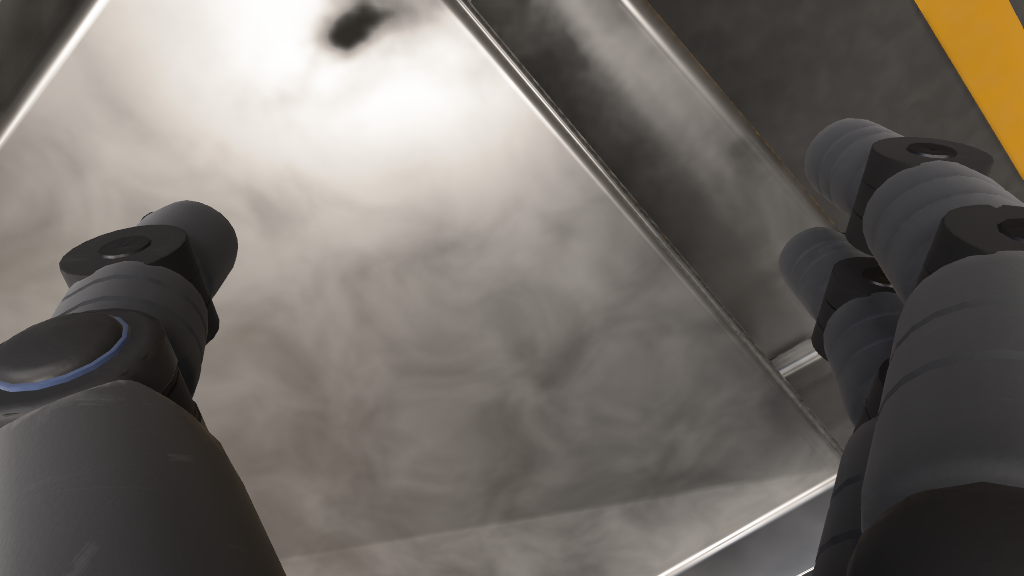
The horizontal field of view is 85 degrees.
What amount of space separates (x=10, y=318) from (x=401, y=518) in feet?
0.76

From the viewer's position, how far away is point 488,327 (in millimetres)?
290

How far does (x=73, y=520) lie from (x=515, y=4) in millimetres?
244

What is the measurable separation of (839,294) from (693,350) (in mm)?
179

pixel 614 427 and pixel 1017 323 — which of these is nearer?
pixel 1017 323

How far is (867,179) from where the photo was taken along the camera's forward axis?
12.0 centimetres

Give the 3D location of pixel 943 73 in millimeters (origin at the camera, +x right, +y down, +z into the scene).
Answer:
(842, -418, 1097)

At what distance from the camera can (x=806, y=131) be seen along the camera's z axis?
1148 millimetres

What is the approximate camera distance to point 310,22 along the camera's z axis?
0.710ft

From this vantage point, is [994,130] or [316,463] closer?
[316,463]

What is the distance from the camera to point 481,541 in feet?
1.22

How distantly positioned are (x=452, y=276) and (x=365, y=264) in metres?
0.04

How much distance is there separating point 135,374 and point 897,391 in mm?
103

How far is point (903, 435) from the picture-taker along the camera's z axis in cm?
5.7

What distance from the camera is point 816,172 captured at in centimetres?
14.1

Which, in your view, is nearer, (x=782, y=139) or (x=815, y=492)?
(x=815, y=492)

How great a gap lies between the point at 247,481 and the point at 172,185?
18.1 centimetres

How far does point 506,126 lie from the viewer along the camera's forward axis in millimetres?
241

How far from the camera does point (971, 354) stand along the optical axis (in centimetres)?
6.1

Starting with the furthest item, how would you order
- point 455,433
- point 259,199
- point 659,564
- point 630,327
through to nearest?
point 659,564 > point 455,433 > point 630,327 > point 259,199

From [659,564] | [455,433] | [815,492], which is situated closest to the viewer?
[455,433]

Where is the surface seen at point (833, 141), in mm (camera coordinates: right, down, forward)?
(78, -36, 137)

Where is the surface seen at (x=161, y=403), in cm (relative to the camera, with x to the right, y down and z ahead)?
(-5.0, 1.6, 8.0)
